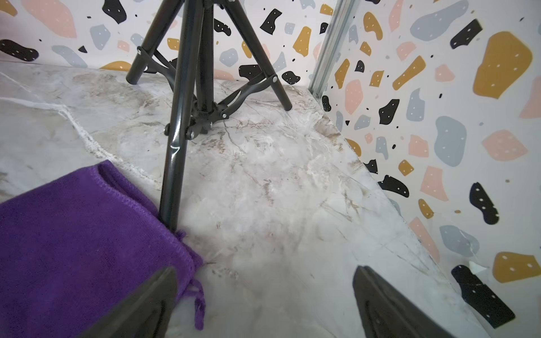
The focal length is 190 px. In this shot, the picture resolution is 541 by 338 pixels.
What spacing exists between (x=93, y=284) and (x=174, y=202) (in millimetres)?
71

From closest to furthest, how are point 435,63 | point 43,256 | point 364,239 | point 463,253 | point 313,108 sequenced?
point 43,256
point 364,239
point 463,253
point 435,63
point 313,108

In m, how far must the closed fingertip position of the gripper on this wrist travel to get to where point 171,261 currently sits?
0.090

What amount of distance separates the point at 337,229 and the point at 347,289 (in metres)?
0.056

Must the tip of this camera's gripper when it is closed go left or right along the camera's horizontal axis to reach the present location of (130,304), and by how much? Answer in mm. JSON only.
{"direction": "left", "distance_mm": 49}

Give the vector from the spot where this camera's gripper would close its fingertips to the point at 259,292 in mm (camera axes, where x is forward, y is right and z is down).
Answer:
(62, -6, 46)

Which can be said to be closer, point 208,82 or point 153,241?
point 153,241

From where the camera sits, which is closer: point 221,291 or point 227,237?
point 221,291

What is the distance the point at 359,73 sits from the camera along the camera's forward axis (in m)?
0.373

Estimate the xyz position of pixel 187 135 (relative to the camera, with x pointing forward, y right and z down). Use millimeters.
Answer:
(167, -70, -27)

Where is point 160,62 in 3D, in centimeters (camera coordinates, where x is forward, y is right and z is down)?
(26.7, -15.0, -13.9)

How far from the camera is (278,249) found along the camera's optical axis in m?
0.183

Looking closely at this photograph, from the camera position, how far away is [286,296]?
15.9cm

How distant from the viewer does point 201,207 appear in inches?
7.70

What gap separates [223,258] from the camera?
16.9cm

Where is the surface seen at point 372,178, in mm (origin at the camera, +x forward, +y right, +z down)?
(281, 157, 15)

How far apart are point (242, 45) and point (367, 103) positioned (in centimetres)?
27.4

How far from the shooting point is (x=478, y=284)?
222 millimetres

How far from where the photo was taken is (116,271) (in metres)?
0.139

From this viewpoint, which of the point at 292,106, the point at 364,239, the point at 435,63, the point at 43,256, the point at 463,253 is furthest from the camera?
the point at 292,106

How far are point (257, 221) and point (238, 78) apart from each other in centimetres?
34.4

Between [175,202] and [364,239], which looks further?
[364,239]

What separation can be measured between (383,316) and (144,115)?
321 mm

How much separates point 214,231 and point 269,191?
0.076 metres

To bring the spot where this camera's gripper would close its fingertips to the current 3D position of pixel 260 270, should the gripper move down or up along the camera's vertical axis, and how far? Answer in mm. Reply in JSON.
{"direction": "down", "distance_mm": 34}

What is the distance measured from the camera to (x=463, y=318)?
0.176 meters

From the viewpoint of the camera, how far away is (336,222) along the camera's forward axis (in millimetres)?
217
